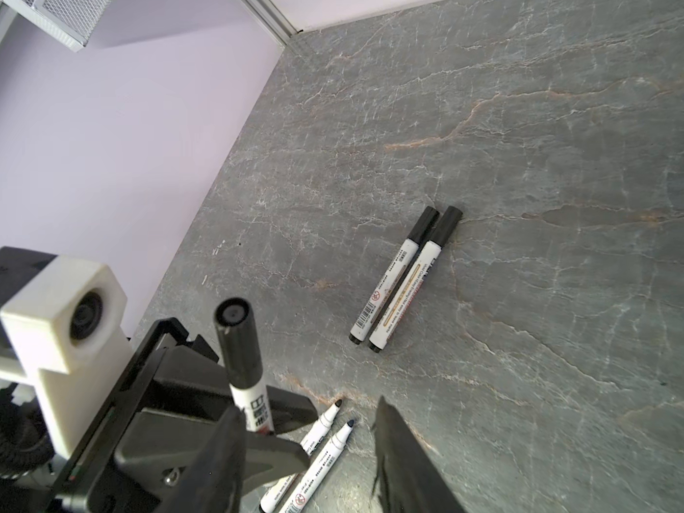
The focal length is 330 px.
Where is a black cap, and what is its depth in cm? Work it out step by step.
Position in the image: (446, 225)
Endpoints: (435, 242), (456, 208)
Apparent size = sqrt((456 - 435)^2 + (242 - 208)^2) = 40 px
True size: about 3.3 cm
Depth = focal length * true size / apparent size = 330 * 3.3 / 40 = 27.2 cm
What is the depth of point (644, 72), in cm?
23.7
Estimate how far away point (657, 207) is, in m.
0.206
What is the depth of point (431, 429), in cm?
24.6
